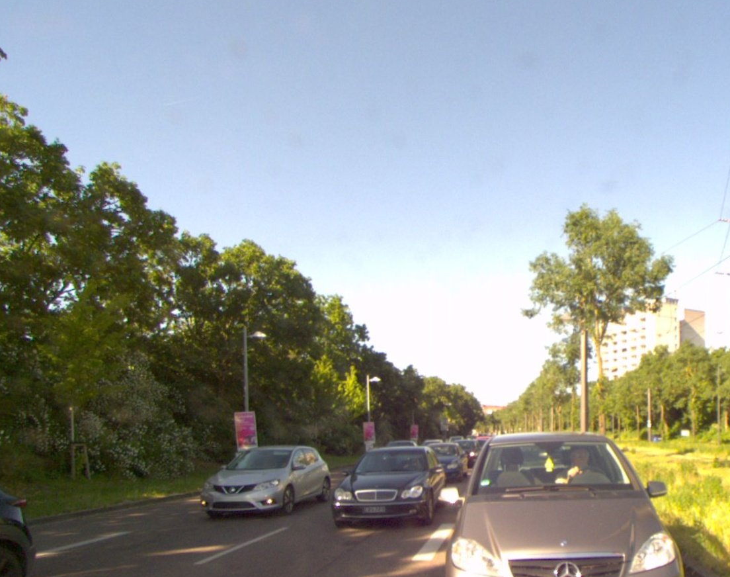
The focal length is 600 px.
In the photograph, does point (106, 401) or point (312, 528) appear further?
point (106, 401)

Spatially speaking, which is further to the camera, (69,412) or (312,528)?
(69,412)

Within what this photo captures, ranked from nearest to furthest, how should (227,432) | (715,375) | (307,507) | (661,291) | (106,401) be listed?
(307,507) → (661,291) → (106,401) → (227,432) → (715,375)

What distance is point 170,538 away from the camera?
437 inches

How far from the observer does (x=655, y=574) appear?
368 centimetres

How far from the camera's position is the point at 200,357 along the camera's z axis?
34132mm

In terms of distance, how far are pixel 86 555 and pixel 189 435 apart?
57.9ft

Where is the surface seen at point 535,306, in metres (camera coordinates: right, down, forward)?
(5.97, 0.51, 20.58)

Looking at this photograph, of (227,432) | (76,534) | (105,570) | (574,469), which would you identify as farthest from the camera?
(227,432)

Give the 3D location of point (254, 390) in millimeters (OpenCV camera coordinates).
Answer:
(-5266, 5153, 31757)

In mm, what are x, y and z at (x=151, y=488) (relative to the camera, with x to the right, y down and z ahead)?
(-6756, 6521, 20496)

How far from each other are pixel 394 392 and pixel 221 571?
5144 centimetres

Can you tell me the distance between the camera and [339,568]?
297 inches

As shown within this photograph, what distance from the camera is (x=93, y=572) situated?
8.55 meters

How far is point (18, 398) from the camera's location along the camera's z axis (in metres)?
22.0

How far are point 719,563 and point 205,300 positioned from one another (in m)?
27.6

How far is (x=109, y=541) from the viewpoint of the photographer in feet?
37.3

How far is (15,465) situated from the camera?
18.6 meters

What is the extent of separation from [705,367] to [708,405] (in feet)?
108

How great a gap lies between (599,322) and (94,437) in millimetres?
17492

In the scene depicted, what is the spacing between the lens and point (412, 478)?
10.8 m

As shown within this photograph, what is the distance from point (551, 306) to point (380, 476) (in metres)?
10.5
